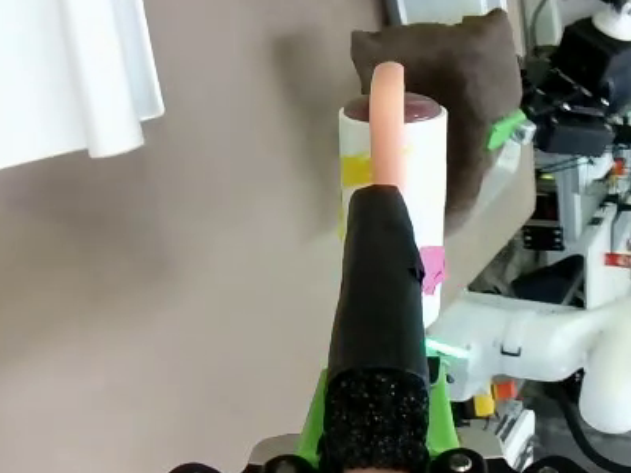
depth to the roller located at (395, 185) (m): 0.178
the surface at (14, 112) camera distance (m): 0.245
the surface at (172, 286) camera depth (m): 0.381
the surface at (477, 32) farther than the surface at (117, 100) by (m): 0.112
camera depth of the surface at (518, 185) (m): 0.890
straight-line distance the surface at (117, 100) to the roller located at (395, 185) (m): 0.131
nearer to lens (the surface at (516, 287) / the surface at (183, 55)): surface at (183, 55)
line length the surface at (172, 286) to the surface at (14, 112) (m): 0.171
